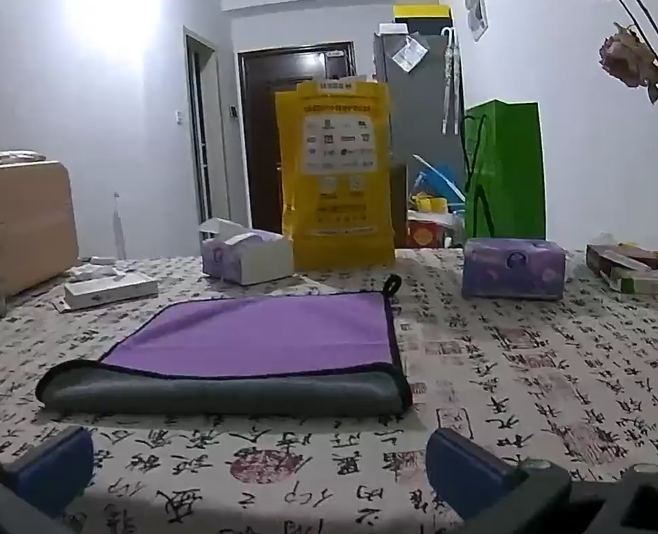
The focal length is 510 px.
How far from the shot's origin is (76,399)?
0.36m

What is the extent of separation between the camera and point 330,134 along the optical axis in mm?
785

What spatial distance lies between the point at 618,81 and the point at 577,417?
1.03m

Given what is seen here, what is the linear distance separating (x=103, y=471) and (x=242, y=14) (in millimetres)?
5447

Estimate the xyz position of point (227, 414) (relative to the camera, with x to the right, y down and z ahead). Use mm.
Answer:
(-74, 110, 363)

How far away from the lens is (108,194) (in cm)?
310.8

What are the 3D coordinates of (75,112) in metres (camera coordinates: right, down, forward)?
(-1.655, -1.080, 3.022)

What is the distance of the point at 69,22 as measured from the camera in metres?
2.93

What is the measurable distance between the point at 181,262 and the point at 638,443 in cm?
88.6

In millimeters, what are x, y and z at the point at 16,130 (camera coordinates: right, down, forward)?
(-2166, -1027, 3050)

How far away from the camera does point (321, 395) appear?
0.36 metres

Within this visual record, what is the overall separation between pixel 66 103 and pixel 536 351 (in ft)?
11.25

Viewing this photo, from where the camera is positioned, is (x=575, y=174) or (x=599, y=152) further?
(x=575, y=174)

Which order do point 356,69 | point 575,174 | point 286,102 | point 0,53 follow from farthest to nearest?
point 356,69 > point 0,53 > point 575,174 > point 286,102

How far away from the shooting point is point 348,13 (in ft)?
15.73

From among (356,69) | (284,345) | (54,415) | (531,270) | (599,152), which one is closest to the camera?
(54,415)

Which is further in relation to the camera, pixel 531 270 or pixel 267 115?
pixel 267 115

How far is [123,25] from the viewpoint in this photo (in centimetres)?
292.8

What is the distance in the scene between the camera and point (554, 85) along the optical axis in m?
1.49

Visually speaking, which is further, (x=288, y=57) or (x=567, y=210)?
(x=288, y=57)

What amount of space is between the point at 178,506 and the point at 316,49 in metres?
5.25

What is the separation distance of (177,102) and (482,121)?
10.603ft

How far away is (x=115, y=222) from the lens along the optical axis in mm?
3140
